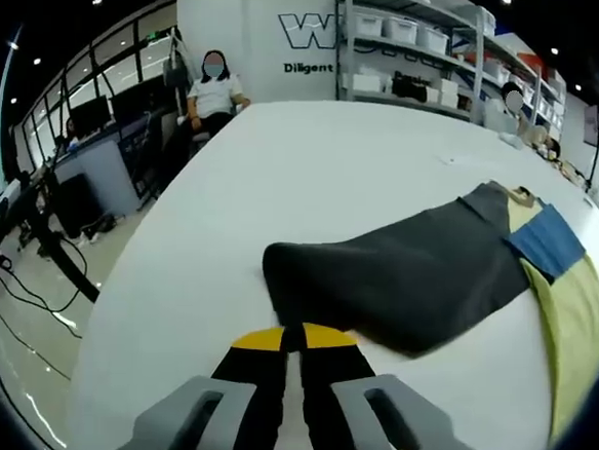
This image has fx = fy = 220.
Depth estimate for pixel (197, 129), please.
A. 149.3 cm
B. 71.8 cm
A.
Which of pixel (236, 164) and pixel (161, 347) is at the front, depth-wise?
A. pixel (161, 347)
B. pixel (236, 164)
A.
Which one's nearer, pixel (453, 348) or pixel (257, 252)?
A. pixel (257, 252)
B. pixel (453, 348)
B.
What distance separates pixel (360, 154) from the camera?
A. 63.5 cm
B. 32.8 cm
B.
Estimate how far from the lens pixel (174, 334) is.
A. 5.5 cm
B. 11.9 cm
B.
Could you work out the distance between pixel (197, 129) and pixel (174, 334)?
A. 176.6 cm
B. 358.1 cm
A.
